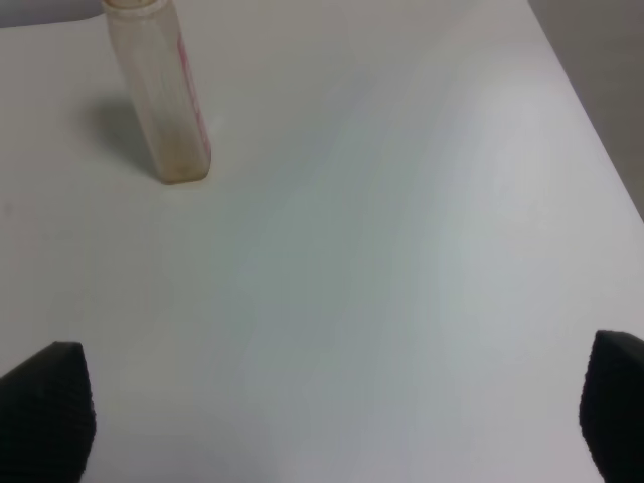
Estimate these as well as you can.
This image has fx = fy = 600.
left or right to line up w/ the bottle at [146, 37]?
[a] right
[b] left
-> [b]
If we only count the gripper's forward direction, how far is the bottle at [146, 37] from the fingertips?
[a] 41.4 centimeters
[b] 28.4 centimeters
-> [b]
